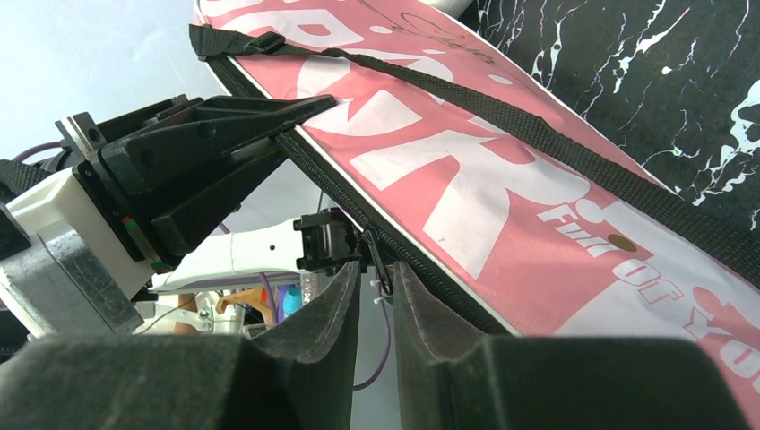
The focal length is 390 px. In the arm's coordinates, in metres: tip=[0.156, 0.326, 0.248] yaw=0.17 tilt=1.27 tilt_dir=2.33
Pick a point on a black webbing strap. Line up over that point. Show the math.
Black webbing strap: at (729, 244)
Going straight down, the gripper lands at: (674, 258)
Offset right in the picture ≈ 0.065 m
Offset up in the picture ≈ 0.010 m
Picture right, in the arm's axes = (cos(yaw), sin(yaw)) = (cos(0.17), sin(0.17)) = (0.986, 0.169)
Picture up, in the arm's axes = (-sin(yaw), cos(yaw)) = (-0.169, 0.986)
Move = offset right × picture right + offset up × picture up = 0.065 × (0.986, 0.169) + 0.010 × (-0.169, 0.986) = (0.062, 0.021) m
Target = tip + move = (0.156, 0.326) + (0.062, 0.021) = (0.218, 0.347) m
Distance to move = √(0.062² + 0.021²) = 0.065 m
Lined up already (within 0.02 m)? 0.065 ≥ 0.02, so no
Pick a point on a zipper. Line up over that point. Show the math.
Zipper: at (381, 236)
Going straight down, the gripper lands at: (674, 258)
Offset right in the picture ≈ -0.012 m
Offset up in the picture ≈ 0.013 m
Picture right, in the arm's axes = (cos(yaw), sin(yaw)) = (cos(0.17), sin(0.17)) = (0.986, 0.169)
Picture up, in the arm's axes = (-sin(yaw), cos(yaw)) = (-0.169, 0.986)
Move = offset right × picture right + offset up × picture up = -0.012 × (0.986, 0.169) + 0.013 × (-0.169, 0.986) = (-0.014, 0.011) m
Target = tip + move = (0.156, 0.326) + (-0.014, 0.011) = (0.142, 0.337) m
Distance to move = √((-0.014)² + 0.011²) = 0.018 m
Lined up already (within 0.02 m)? 0.018 < 0.02, so yes
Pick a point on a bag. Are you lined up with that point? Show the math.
Bag: at (484, 188)
Going straight down, the gripper lands at: (674, 258)
Offset right in the picture ≈ 0.005 m (measured in the arm's xy plane; from this camera angle, the point appears left of the landing spot)
Offset up in the picture ≈ 0.035 m
Picture right, in the arm's axes = (cos(yaw), sin(yaw)) = (cos(0.17), sin(0.17)) = (0.986, 0.169)
Picture up, in the arm's axes = (-sin(yaw), cos(yaw)) = (-0.169, 0.986)
Move = offset right × picture right + offset up × picture up = 0.005 × (0.986, 0.169) + 0.035 × (-0.169, 0.986) = (-0.001, 0.035) m
Target = tip + move = (0.156, 0.326) + (-0.001, 0.035) = (0.155, 0.361) m
Distance to move = √((-0.001)² + 0.035²) = 0.035 m
Lined up (within 0.02 m)? 0.035 ≥ 0.02, so no
